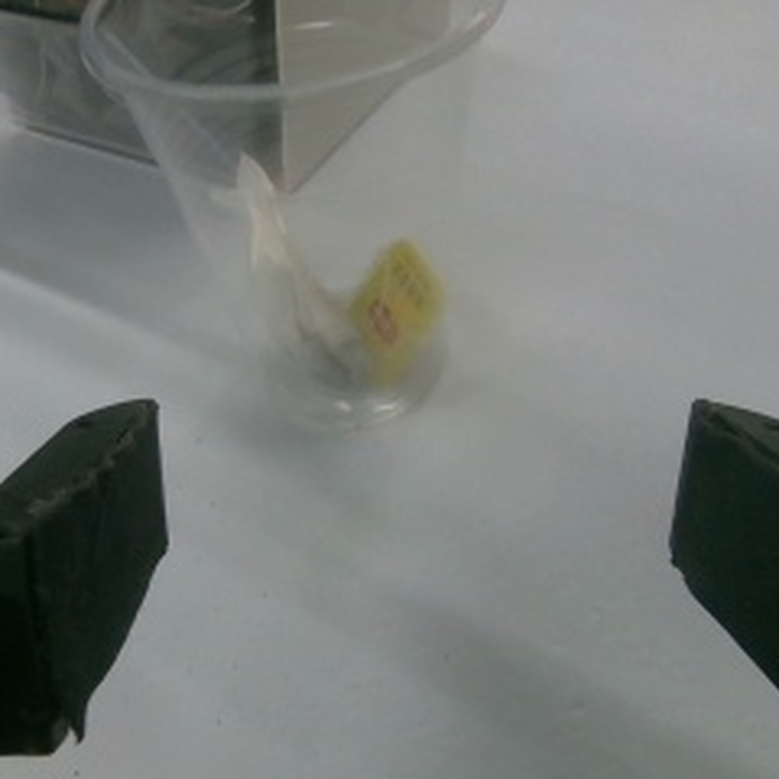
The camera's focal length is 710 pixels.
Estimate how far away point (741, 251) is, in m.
0.200
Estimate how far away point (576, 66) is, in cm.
26.9
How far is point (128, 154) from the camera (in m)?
0.256
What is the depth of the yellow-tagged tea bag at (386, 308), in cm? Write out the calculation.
Physical size: about 2.1 cm
Opposite edges: (358, 292), (428, 333)
Apparent size = sqrt((428 - 358)^2 + (333 - 292)^2) = 81 px
Depth = focal length * physical size / apparent size = 710 * 2.1 / 81 = 18.4 cm
